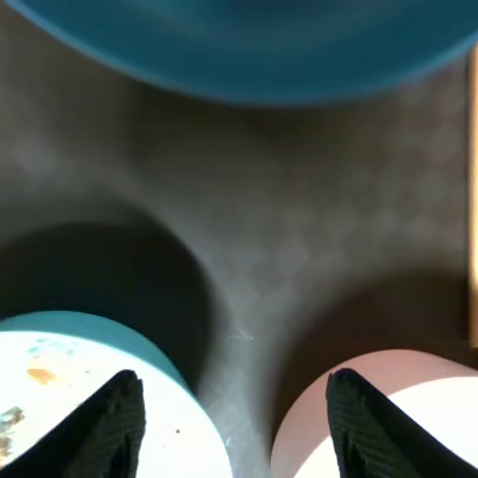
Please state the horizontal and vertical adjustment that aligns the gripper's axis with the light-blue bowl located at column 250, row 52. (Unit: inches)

0.3 inches to the right; 2.6 inches up

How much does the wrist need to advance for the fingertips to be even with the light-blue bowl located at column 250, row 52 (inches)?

approx. 3.0 inches

